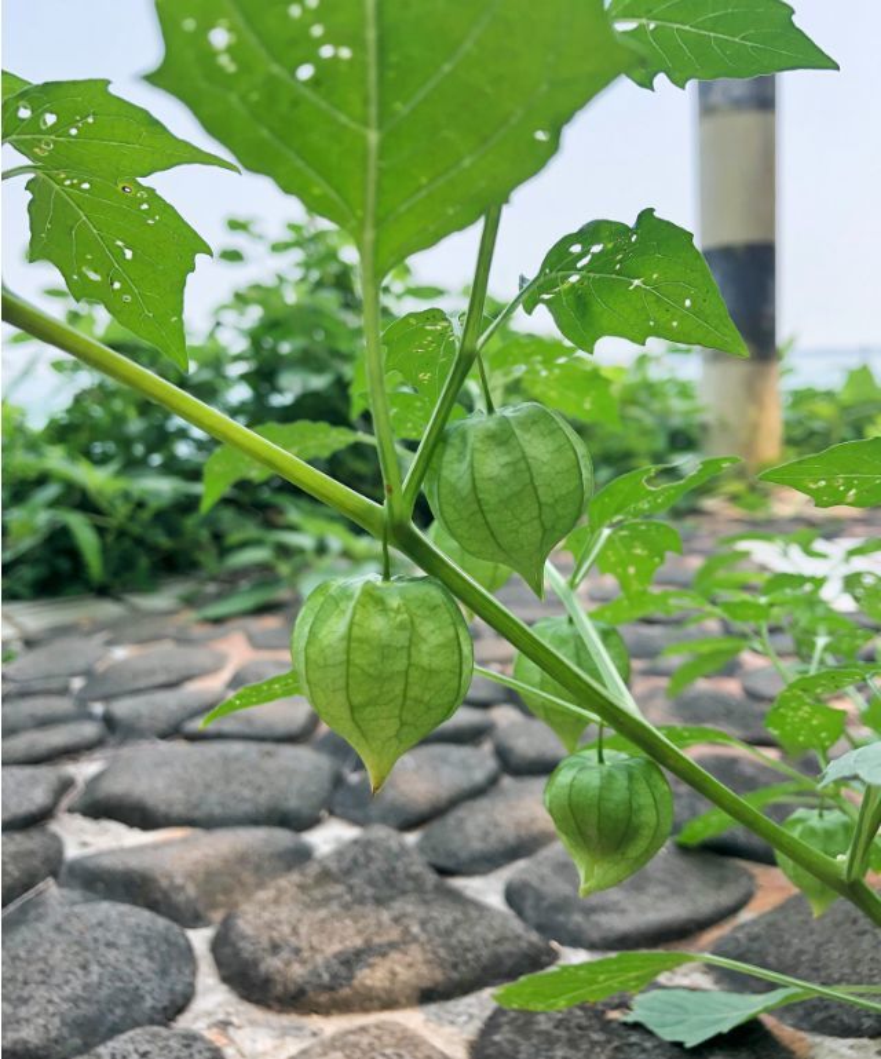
Q1. Can you measure the dark stone at (368, 937) to the thin stem at (459, 361)?
A1. Close to 27.3 cm.

Q2. What depth would a depth sensor at the camera report for the largest husk fruit at (381, 663)?
A2. I'd estimate 26.3 cm.

Q3. Does the thin stem at (459, 361) fall at a range of less than 17 cm from the camera? Yes or no?
A3. no

Q4. Does the green leaf at (633, 287) lie farther from the camera than the dark stone at (368, 937)? Yes or no?
A4. no

